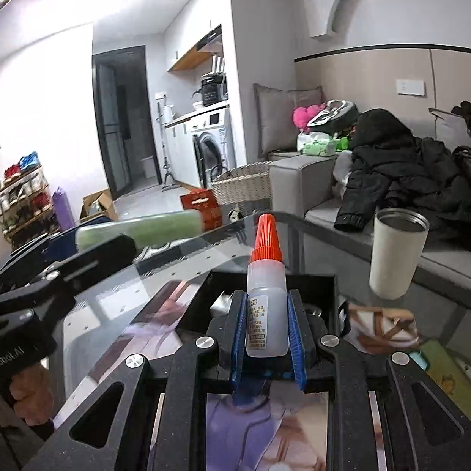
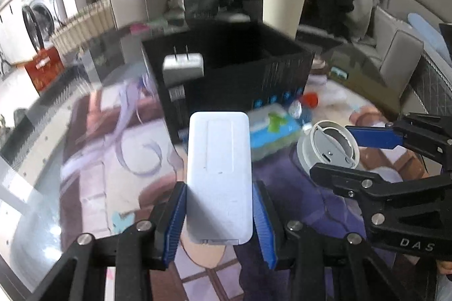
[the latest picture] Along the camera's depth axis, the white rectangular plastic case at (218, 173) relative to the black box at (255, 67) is closer.
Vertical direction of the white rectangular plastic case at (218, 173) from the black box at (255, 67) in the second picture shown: down
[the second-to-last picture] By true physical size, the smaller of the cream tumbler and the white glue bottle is the white glue bottle.
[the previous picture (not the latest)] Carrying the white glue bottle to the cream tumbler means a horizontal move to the right in the frame.
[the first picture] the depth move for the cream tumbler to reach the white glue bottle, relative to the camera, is closer
